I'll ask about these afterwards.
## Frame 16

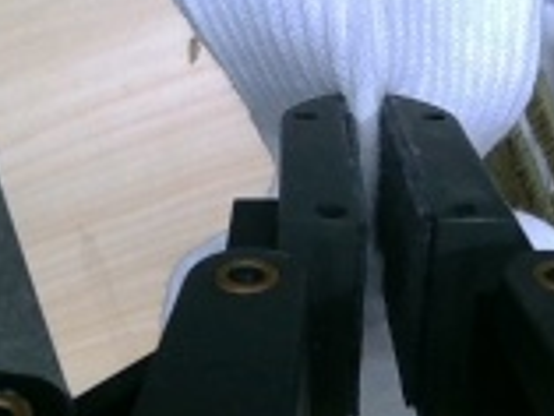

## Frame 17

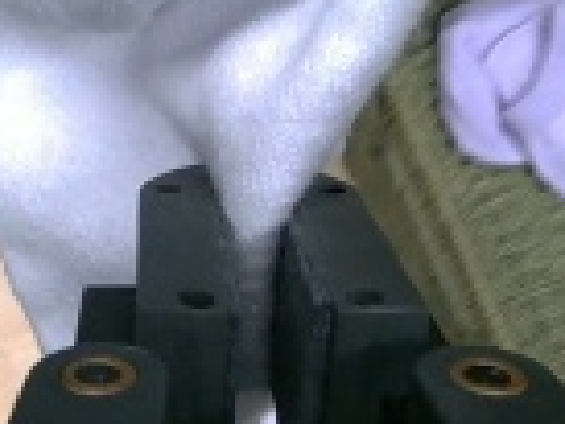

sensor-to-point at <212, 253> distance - 9.6 cm
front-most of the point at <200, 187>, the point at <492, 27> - The point at <200, 187>
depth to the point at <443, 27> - 43.6 cm
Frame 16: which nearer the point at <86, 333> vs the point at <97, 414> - The point at <97, 414>
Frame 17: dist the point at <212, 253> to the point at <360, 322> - 2.0 cm
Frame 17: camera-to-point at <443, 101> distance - 43.0 cm
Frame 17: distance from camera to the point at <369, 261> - 9.4 cm
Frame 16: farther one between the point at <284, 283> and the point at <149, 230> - The point at <149, 230>
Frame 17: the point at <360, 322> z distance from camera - 8.5 cm
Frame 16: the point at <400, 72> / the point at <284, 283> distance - 7.2 cm
